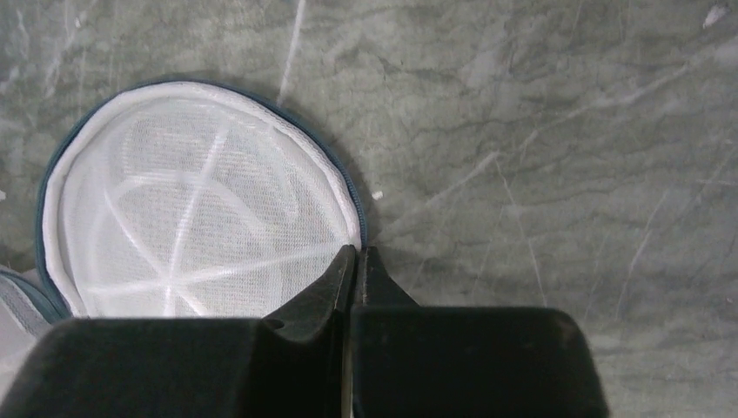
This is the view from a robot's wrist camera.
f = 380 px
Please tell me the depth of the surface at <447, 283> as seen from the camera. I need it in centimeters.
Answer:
It's about 14.8 cm away.
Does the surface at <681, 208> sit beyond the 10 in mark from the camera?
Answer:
No
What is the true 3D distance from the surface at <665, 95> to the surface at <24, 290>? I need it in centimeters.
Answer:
Estimated: 27.2 cm.
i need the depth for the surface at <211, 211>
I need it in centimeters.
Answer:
It's 15.5 cm away.
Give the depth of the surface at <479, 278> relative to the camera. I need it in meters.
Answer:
Its depth is about 0.145 m.
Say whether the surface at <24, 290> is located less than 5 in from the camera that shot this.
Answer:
No
